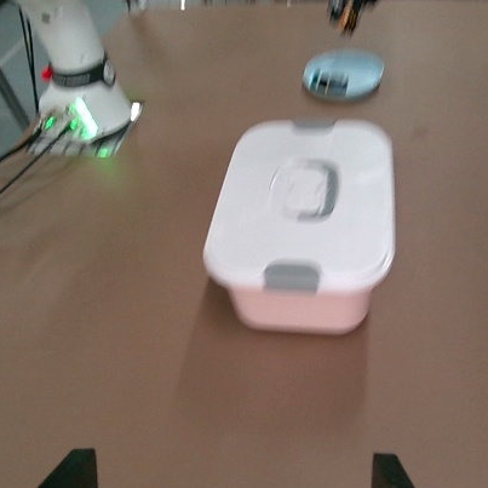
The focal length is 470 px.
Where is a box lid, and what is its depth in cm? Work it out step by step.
Pixel: (305, 211)
Edge pixels: (217, 205), (394, 205)
Apparent span = 394 - 217 = 177 px
Actual span ≈ 23.7 cm
Depth = focal length × actual span / apparent span = 470 × 23.7 / 177 = 62.9 cm
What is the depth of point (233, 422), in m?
0.613
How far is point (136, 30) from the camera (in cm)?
138.6
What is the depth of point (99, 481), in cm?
58.3
